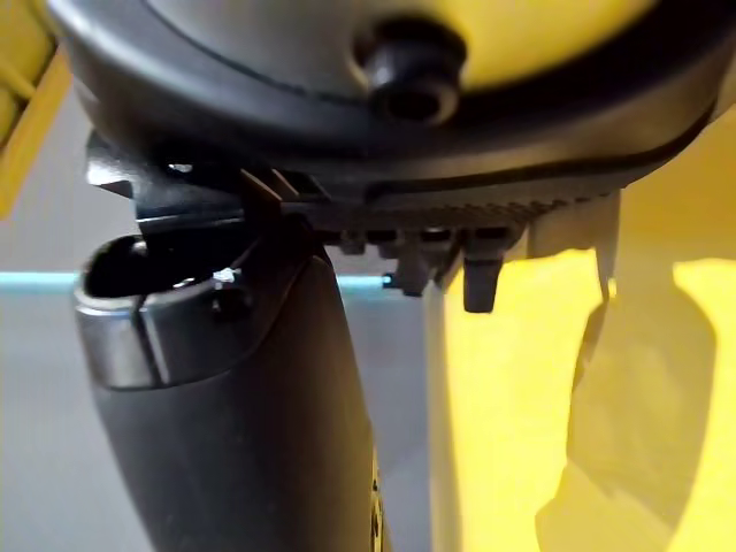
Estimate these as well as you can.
(1) Tell me the distance from the viewpoint to the spot at pixel [330, 470]. In centimetres, please.
Solution: about 7.4 cm
(2) What's farther from the viewpoint: the spot at pixel [336, 359] or the spot at pixel [552, 39]?
Solution: the spot at pixel [336, 359]
(3) Let me know the depth of the spot at pixel [156, 102]. In centimetres, please.
Solution: about 5.2 cm
(4) Could you check if the spot at pixel [396, 179] is closer to the camera than 12 cm?
Solution: yes
